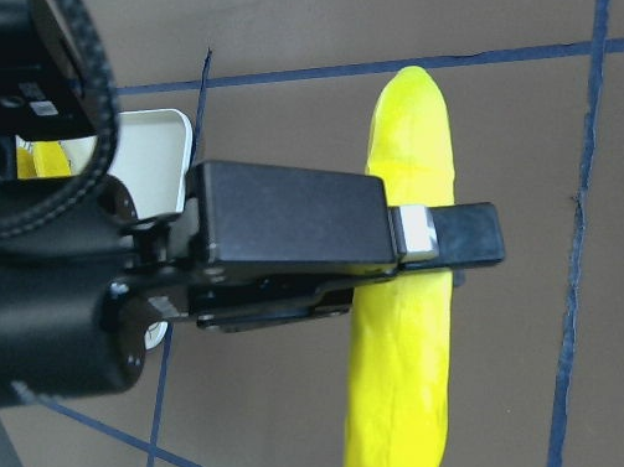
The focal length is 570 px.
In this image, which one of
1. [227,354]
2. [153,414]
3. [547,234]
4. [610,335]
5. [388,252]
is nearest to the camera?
[388,252]

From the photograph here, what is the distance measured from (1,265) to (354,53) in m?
0.42

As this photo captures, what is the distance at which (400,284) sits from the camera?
178 mm

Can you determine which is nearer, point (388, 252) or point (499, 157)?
point (388, 252)

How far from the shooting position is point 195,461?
58.0 cm

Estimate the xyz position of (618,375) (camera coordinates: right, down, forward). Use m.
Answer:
(0.201, 0.094, 0.369)

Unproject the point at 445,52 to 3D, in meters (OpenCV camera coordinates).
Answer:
(0.110, -0.149, 0.465)

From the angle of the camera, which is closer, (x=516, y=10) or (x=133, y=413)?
(x=516, y=10)

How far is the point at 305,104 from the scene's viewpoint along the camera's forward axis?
0.55 metres

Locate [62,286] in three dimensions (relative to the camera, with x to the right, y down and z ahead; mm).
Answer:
(-65, 14, 152)

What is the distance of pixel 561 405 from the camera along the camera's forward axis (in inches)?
15.26

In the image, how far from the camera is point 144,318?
16.6cm

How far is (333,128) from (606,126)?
0.755 ft

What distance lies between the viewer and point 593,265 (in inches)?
15.13

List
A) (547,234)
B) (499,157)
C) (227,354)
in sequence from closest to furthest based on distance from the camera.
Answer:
(547,234), (499,157), (227,354)

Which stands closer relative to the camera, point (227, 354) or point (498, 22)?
point (498, 22)

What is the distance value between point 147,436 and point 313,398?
22.4 centimetres

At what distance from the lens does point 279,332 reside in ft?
1.76

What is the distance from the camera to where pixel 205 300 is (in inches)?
6.47

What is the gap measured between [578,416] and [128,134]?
22.22 inches

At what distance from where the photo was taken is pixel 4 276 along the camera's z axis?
0.15 metres

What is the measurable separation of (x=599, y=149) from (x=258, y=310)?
1.030ft

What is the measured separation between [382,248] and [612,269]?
0.29m
